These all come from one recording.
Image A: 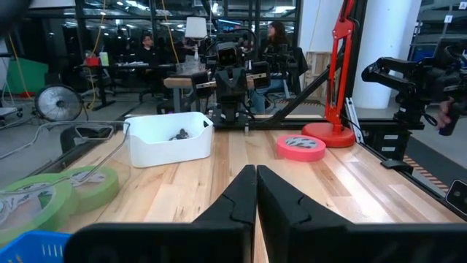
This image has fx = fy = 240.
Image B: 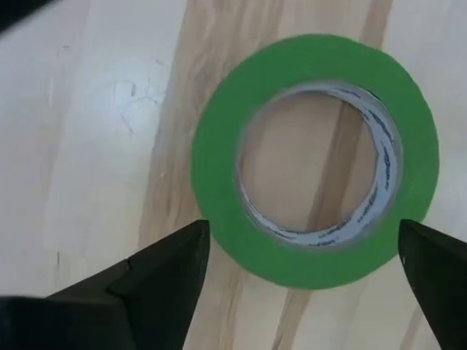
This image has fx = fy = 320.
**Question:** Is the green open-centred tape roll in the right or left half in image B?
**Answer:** right

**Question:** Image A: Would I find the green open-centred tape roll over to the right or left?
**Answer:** left

